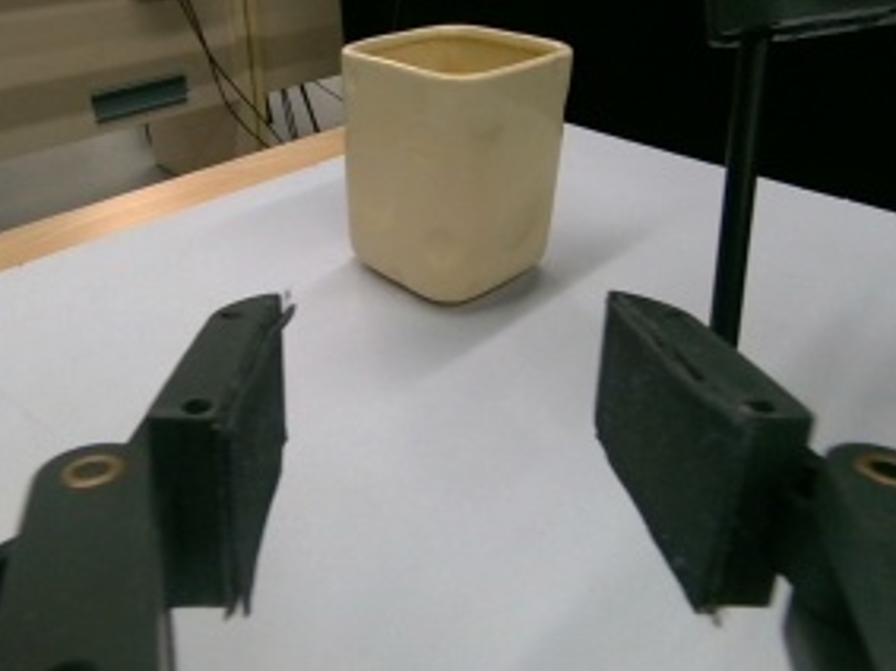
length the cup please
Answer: 13.7 cm
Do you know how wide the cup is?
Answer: 9.6 cm
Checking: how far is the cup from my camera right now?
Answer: 26.2 cm
